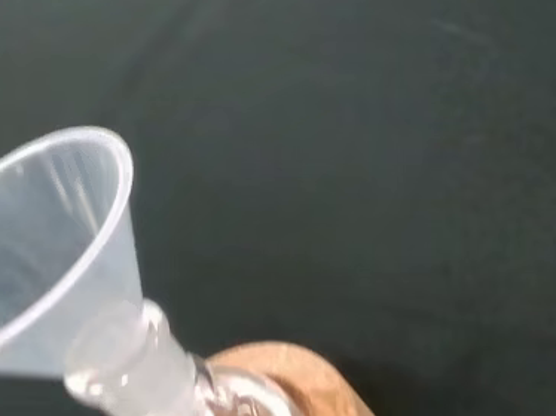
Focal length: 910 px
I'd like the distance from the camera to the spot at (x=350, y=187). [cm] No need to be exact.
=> 35 cm.
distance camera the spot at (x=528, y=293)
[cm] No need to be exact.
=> 28 cm.
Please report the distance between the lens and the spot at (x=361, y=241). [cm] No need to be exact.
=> 33 cm.
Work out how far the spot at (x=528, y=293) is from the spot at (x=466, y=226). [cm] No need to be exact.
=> 4 cm.
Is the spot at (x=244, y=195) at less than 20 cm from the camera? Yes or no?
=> No.
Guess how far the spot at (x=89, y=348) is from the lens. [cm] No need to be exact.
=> 19 cm.
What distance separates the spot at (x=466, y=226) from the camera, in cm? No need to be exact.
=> 31 cm.
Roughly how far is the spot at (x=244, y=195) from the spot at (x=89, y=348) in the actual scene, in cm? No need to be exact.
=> 19 cm.
